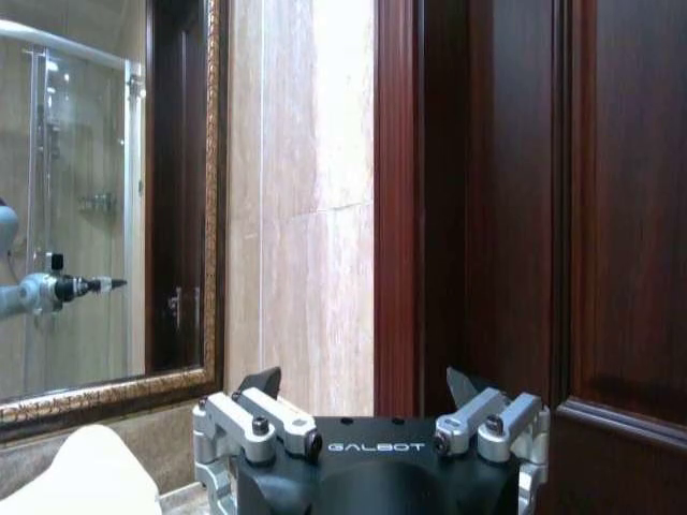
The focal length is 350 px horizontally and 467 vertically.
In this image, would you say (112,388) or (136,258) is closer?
(112,388)

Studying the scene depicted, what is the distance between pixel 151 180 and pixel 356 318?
4.267ft

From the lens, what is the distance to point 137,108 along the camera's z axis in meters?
1.695

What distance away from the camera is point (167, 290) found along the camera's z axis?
59.14 inches

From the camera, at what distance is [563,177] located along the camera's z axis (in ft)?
1.320

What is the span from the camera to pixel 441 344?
18.14 inches

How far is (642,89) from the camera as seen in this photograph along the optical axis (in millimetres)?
350

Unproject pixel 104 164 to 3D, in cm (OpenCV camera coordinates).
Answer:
(-112.5, -34.3, 161.4)

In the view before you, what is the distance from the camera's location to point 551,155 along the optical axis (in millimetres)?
412

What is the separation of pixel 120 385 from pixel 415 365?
0.502m

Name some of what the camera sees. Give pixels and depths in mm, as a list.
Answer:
- towel (91,473): 485 mm

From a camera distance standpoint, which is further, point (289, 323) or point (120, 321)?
point (120, 321)

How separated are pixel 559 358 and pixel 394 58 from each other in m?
0.345

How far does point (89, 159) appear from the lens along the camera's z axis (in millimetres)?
1504

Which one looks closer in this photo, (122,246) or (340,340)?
(340,340)

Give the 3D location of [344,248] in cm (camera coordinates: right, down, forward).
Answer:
(-0.3, -1.8, 55.9)

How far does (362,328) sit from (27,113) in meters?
1.794

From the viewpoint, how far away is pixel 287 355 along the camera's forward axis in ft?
2.228
